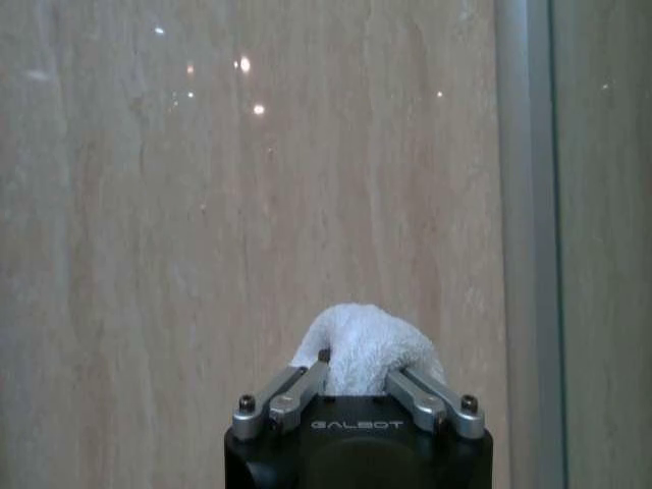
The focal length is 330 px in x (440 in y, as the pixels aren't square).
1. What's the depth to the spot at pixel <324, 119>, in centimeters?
It's about 31.8 centimeters away.
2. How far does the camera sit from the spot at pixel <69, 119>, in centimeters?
Around 30.3 centimeters.
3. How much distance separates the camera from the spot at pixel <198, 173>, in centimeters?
Looks like 31.1 centimeters.
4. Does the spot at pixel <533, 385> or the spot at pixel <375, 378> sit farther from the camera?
The spot at pixel <533, 385> is the farther one.
